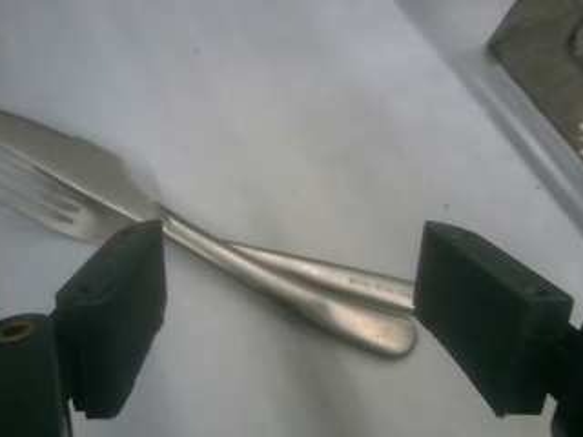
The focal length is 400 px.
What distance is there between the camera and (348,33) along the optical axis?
218mm

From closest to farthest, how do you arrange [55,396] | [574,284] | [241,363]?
[55,396] → [241,363] → [574,284]

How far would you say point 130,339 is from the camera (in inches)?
2.88

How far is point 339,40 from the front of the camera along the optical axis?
216mm

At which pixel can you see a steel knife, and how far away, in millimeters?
(50, 155), 178 millimeters

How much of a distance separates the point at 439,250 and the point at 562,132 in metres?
0.149

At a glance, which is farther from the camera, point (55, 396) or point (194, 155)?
point (194, 155)

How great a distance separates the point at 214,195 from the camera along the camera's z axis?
17.7 cm

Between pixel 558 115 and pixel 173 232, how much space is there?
0.610 feet

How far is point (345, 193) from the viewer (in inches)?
7.18

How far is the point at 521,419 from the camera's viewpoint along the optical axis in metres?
0.150

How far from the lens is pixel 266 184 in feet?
0.594

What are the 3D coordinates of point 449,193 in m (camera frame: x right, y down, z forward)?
(0.071, -0.011, 0.187)

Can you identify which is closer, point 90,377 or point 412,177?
point 90,377

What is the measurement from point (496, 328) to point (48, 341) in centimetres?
7.8

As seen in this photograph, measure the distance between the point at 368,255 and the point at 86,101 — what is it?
156 mm

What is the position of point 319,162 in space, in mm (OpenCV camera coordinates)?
(13, -26, 188)

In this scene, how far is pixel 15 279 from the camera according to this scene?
155 mm

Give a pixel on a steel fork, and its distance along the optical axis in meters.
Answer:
[28,201], 0.169 meters
